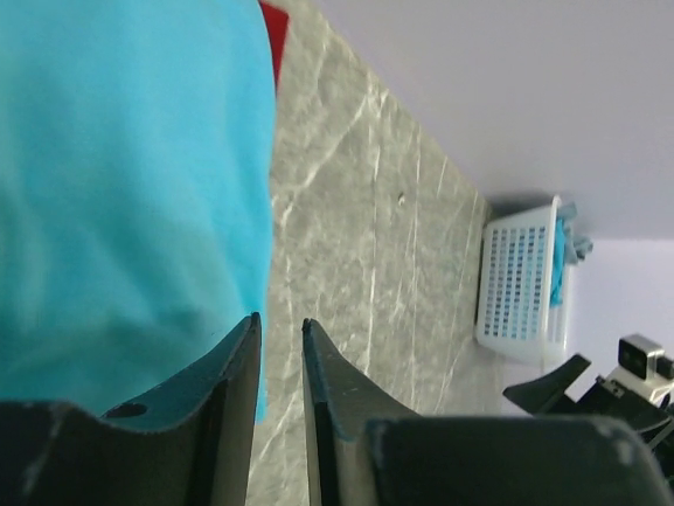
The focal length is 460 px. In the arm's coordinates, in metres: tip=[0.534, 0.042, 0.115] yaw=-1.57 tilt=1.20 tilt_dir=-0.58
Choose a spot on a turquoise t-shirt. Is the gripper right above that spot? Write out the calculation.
Turquoise t-shirt: at (102, 122)
Going straight down, the gripper lands at: (191, 320)
Gap right in the picture ~ -0.035 m
Gap up in the picture ~ 0.067 m
Picture right, in the arm's axes = (cos(yaw), sin(yaw)) = (cos(-1.57), sin(-1.57)) = (0.001, -1.000)
Picture up, in the arm's axes = (-sin(yaw), cos(yaw)) = (1.000, 0.001)
Move = gap right * picture right + gap up * picture up = -0.035 * (0.001, -1.000) + 0.067 * (1.000, 0.001) = (0.067, 0.035) m
Goal = tip + move = (0.534, 0.042) + (0.067, 0.035) = (0.601, 0.077) m
Distance to move = sqrt(0.067**2 + 0.035**2) = 0.076 m
Lined up (within 0.02 m)? 0.076 >= 0.02, so no
